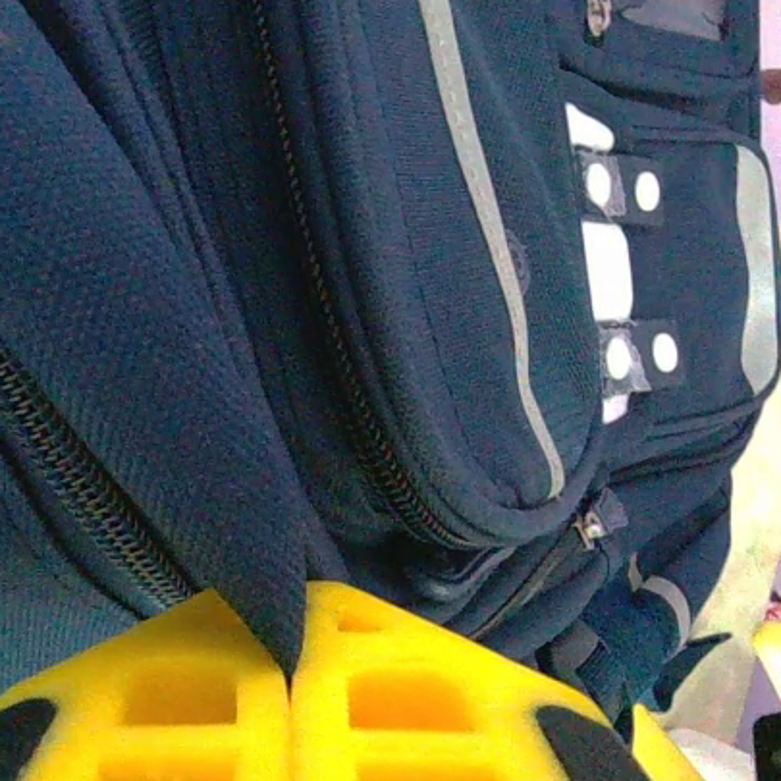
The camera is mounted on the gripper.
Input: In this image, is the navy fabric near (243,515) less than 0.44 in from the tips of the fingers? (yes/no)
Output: No
